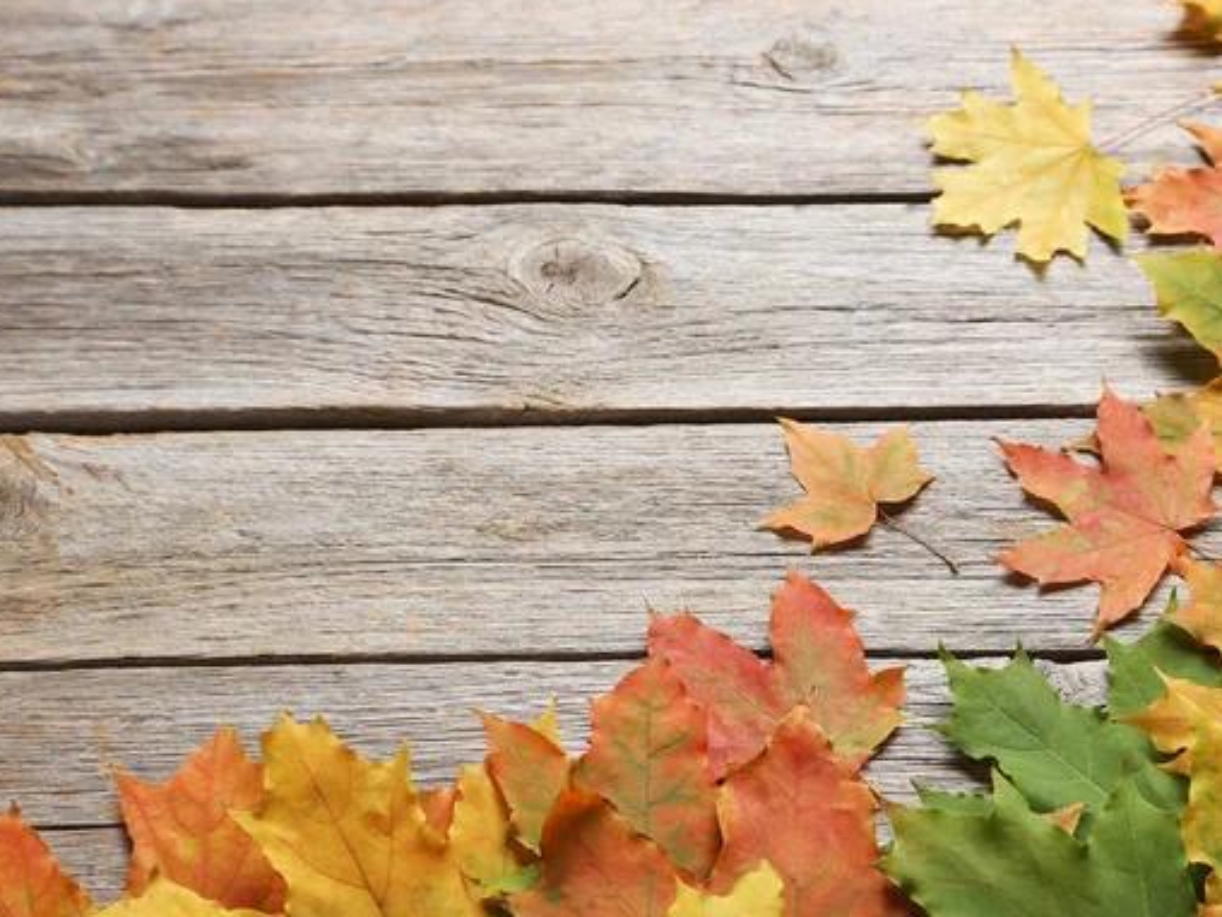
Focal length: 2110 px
Tell me how far into the scene the leaf stem at x=1155, y=121 sits, measured from the camera. In millimeters, please. Roughly is fine.
1001
What's the difference between how far the point at x=881, y=51 is and how far the autumn leaf at x=782, y=682 is from the camera? In millimeters, please. Roughly is fine.
177
How far back from the lens is the point at x=528, y=217? In millimeters, please. Roughly is fine.
981
What's the 3D distance the leaf stem at x=1155, y=121 to the autumn leaf at x=782, y=682? In millimeters, please. Roughly is fine.
346
Let me check the distance from the yellow maple leaf at x=1028, y=169 to the point at x=722, y=6. In millimeters, please. Roughly is fine.
179
Where along the depth axis is the point at x=722, y=6, counting from the camera? In millimeters, please. Roughly is fine.
1046
Is the yellow maple leaf at x=1028, y=169 out past 2000 millimeters from the camera? Answer yes or no.
No.
